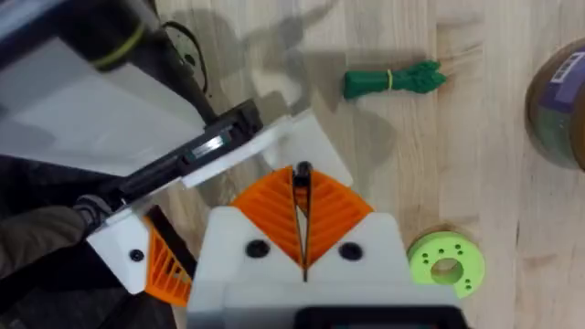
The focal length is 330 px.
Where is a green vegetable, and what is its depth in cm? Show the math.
Location: (394, 79)
Opposite edges: (341, 87), (444, 74)
Apparent span = sqrt((444 - 341)^2 + (87 - 74)^2) = 104 px
Real span: about 10.1 cm
Distance = focal length * real span / apparent span = 330 * 10.1 / 104 = 32.0 cm
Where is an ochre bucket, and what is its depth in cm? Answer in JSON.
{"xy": [559, 100], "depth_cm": 29.3}
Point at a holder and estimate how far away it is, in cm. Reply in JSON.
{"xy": [421, 260], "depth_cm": 39.2}
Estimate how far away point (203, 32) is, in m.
0.36
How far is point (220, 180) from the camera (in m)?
0.40
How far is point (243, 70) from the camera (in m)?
0.37
